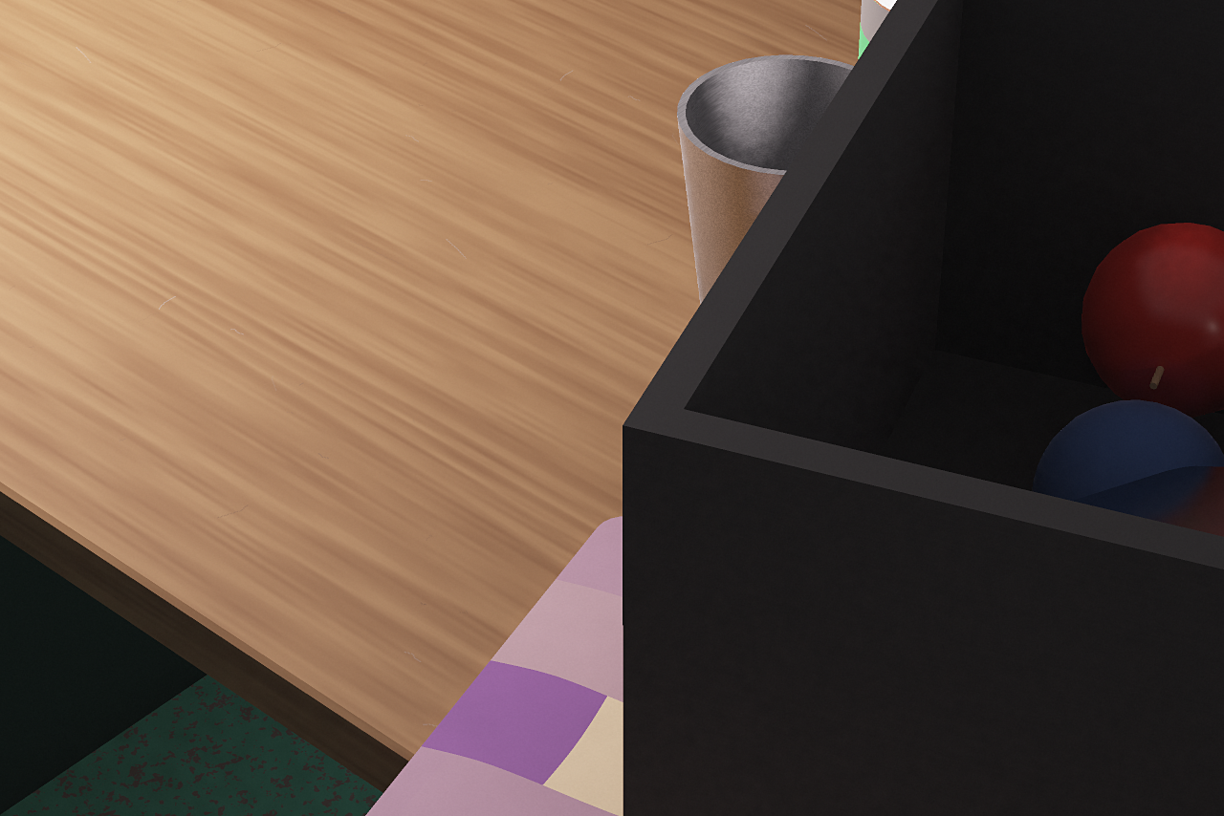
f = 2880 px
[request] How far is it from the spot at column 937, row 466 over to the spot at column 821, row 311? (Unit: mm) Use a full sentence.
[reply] The direct distance between the spot at column 937, row 466 and the spot at column 821, row 311 works out to 144mm.
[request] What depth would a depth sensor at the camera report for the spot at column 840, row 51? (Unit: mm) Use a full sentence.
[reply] The distance from the camera to the spot at column 840, row 51 is 1266mm.
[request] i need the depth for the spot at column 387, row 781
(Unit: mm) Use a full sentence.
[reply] The camera sees the spot at column 387, row 781 at a depth of 931mm.
